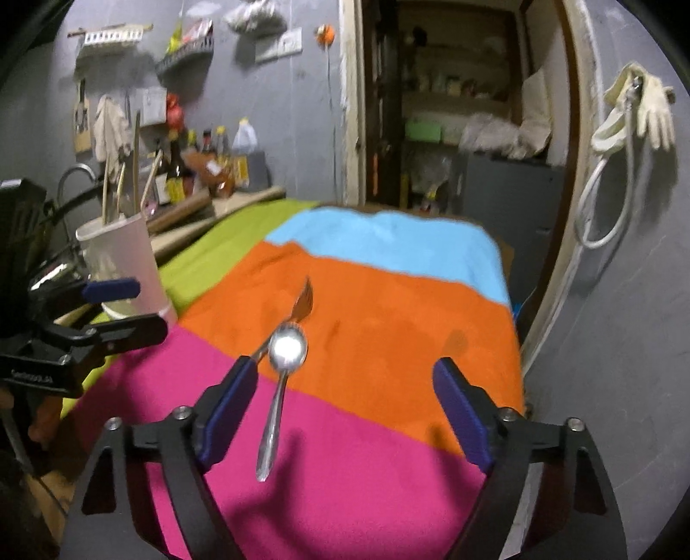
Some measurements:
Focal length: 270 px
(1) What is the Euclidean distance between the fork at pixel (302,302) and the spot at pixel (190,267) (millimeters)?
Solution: 217
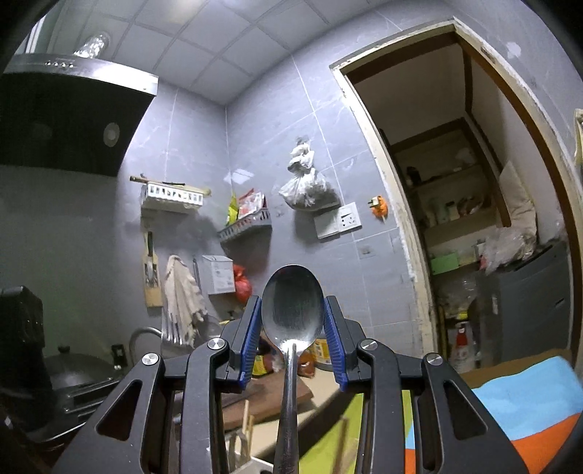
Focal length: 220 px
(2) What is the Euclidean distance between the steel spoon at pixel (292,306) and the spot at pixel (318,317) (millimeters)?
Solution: 15
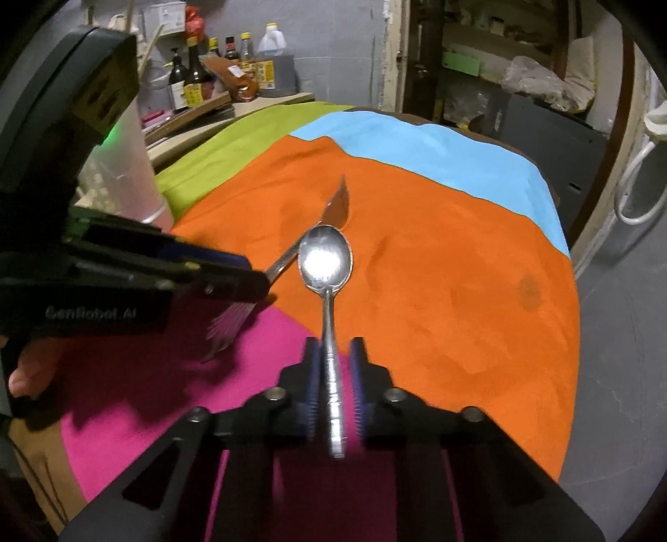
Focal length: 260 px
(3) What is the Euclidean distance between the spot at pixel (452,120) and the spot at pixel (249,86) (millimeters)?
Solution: 1501
